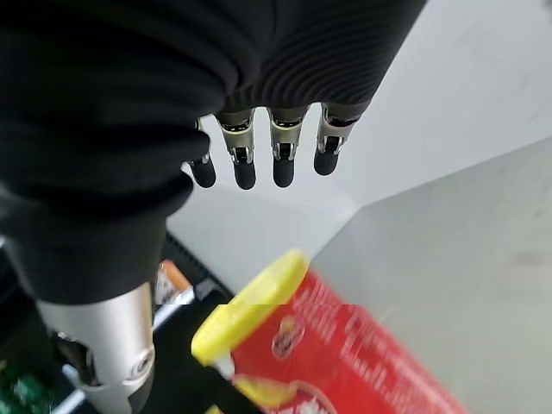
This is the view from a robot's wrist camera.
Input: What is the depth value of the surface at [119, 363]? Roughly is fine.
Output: Around 7 cm
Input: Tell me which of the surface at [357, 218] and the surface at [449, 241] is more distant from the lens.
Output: The surface at [357, 218]
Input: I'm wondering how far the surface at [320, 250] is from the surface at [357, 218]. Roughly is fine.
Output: Around 17 cm
